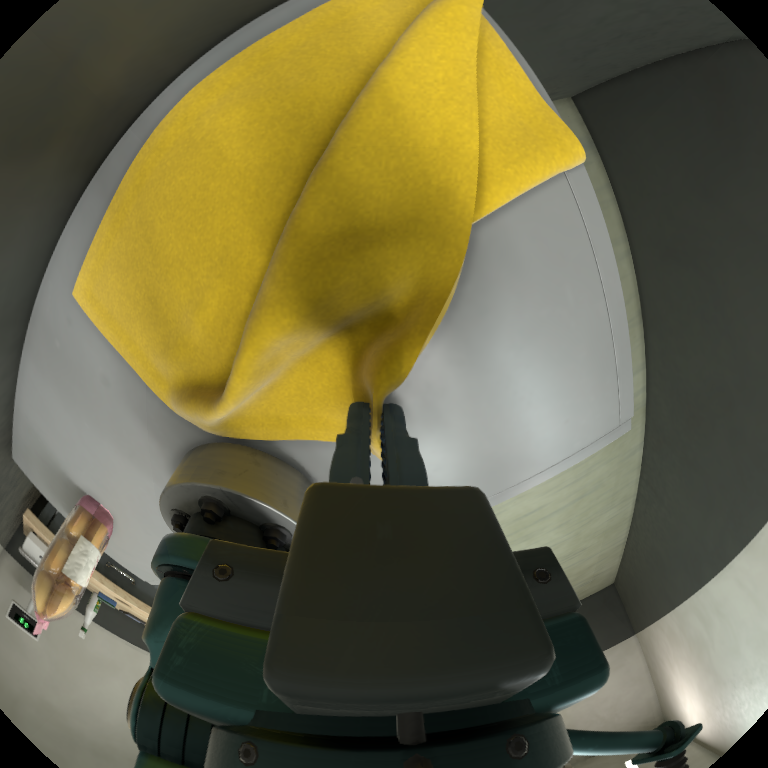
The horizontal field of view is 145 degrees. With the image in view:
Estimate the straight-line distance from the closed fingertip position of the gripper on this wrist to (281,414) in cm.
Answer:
7.0

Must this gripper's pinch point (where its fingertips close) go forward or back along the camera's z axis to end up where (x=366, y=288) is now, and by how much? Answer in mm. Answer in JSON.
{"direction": "back", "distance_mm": 26}

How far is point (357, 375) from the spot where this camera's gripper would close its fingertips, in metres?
0.026

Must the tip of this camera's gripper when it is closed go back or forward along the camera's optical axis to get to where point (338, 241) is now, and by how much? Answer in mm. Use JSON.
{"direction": "back", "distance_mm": 38}

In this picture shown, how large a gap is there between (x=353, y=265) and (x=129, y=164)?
0.565 ft

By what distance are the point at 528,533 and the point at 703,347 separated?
5.389ft

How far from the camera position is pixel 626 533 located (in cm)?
207.9

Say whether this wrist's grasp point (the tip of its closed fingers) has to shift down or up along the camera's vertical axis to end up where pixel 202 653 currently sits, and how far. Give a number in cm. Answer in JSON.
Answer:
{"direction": "down", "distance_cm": 2.6}

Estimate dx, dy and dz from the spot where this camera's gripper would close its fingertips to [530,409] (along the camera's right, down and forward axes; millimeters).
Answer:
(112, 1, 36)

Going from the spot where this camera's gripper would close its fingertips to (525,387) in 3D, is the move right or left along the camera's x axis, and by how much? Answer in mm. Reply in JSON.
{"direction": "right", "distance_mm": 103}

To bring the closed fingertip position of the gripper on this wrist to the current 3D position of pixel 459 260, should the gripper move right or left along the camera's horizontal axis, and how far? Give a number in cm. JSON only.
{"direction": "right", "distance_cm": 4.0}

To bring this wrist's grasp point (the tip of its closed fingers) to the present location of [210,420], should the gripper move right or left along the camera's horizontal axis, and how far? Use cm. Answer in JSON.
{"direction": "left", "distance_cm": 10.4}

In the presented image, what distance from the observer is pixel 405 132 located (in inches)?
4.15

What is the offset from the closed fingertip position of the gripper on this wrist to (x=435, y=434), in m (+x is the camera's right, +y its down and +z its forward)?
(0.041, 0.018, 0.043)

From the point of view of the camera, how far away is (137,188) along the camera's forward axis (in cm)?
11.3

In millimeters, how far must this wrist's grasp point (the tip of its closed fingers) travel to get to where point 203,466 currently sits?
133

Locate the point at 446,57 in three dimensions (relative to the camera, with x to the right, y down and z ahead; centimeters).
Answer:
(3.0, -15.5, 8.1)

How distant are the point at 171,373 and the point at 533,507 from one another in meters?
1.973

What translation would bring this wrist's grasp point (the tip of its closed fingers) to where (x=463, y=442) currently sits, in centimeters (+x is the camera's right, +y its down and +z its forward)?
(6.4, 2.5, 4.8)

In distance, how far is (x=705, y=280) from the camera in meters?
0.542
